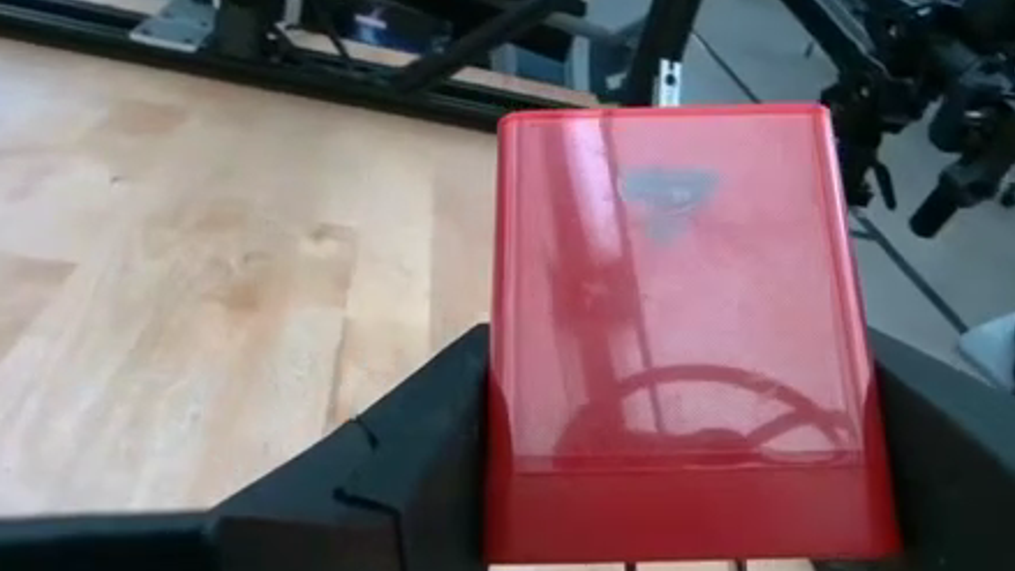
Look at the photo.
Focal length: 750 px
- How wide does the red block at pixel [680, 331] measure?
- ~4.4 cm
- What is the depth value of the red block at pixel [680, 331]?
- ~8.8 cm
